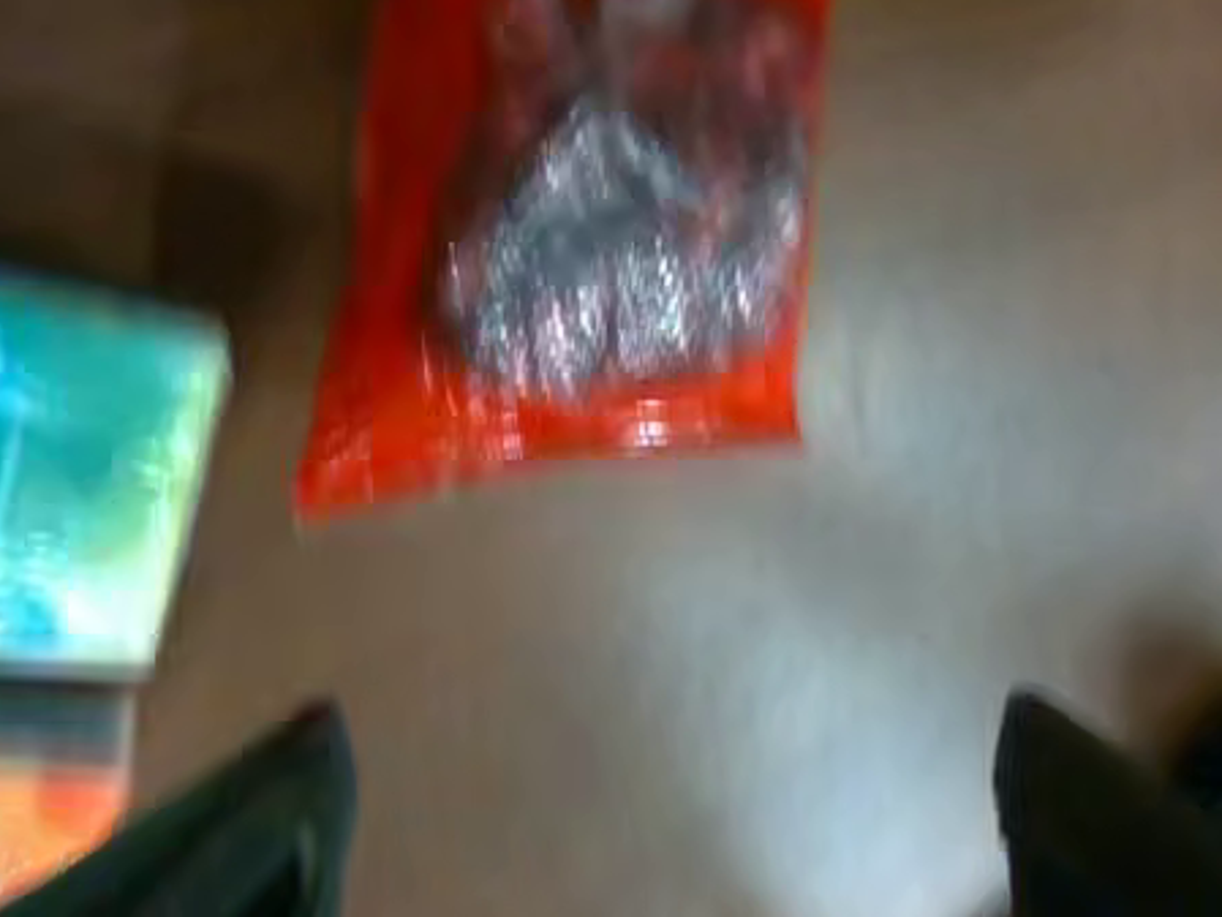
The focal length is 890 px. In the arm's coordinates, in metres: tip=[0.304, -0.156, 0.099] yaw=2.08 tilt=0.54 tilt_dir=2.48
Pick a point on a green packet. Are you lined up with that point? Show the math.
Green packet: at (14, 395)
Where the gripper would land: (426, 474)
Gap right in the picture ≈ -0.064 m
Gap up in the picture ≈ 0.029 m
Picture right, in the arm's axes = (cos(yaw), sin(yaw)) = (cos(2.08), sin(2.08)) = (-0.487, 0.873)
Picture up, in the arm's axes = (-sin(yaw), cos(yaw)) = (-0.873, -0.487)
Move = gap right × picture right + gap up × picture up = -0.064 × (-0.487, 0.873) + 0.029 × (-0.873, -0.487) = (0.006, -0.070) m
Goal = tip + move = (0.304, -0.156) + (0.006, -0.070) = (0.310, -0.226) m
Length of the move = √(0.006² + (-0.070)²) = 0.070 m
Lined up (within 0.02 m)? 0.070 ≥ 0.02, so no
